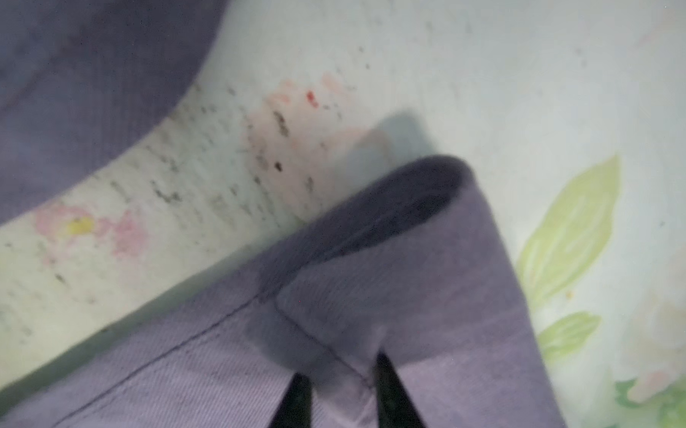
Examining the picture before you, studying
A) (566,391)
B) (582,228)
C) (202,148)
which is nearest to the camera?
(202,148)

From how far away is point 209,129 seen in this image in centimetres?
6.6

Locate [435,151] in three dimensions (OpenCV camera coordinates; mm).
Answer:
(26, -17, 74)

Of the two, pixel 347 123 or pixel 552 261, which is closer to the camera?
pixel 347 123

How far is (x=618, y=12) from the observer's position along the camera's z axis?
0.067 metres

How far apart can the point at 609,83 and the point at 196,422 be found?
0.159m

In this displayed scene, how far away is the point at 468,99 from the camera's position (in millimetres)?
70

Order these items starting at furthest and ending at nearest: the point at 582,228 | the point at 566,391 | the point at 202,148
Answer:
the point at 566,391 > the point at 582,228 > the point at 202,148

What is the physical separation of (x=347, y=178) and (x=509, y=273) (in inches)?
2.47

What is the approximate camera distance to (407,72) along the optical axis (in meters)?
0.067

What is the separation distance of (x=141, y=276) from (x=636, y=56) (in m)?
0.153

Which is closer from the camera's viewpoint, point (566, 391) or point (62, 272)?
point (62, 272)

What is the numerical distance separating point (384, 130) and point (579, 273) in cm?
9.1

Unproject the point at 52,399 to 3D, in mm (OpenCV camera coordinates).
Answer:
(-93, 56, 79)

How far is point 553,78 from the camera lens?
71 millimetres

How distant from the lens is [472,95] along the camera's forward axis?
70 millimetres

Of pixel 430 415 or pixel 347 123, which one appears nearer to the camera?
pixel 347 123

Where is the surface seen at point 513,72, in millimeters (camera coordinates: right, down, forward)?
(45, -35, 69)

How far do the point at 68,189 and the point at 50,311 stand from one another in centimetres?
4.4

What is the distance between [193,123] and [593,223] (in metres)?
0.128

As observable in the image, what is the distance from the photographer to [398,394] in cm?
7.2

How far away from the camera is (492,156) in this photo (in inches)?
3.01

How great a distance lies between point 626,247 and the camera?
9.4 cm
